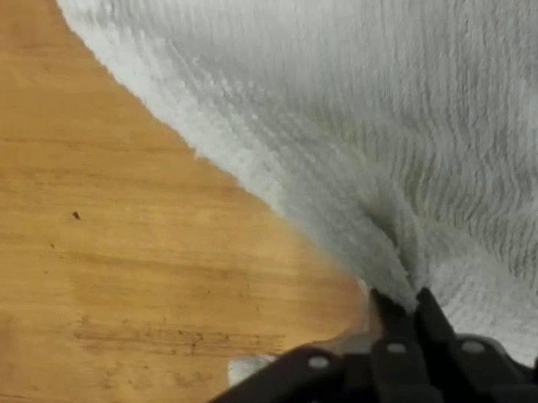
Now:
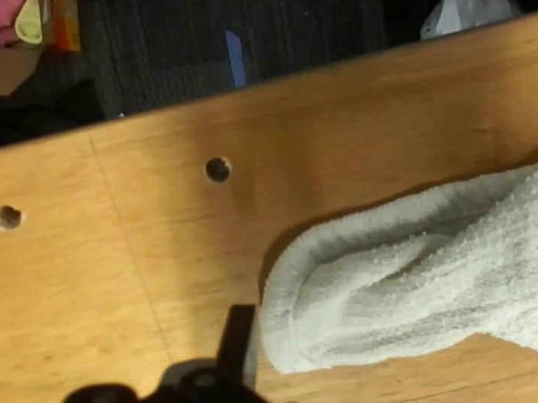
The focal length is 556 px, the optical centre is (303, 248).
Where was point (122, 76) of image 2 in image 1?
out of view
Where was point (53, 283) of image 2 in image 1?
out of view
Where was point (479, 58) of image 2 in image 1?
out of view
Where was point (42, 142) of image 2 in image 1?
out of view
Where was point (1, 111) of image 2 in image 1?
out of view
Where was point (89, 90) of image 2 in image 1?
out of view
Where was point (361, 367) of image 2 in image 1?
out of view
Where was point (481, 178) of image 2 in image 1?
out of view
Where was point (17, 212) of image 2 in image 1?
out of view
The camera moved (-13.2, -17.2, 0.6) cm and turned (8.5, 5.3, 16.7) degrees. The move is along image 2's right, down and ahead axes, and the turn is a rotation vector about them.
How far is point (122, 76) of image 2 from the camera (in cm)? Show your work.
In image 1: out of view, so can't triangulate
Depth by eye: about 104.6 cm
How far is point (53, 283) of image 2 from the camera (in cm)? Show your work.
In image 1: out of view, so can't triangulate
Depth by eye: about 21.8 cm
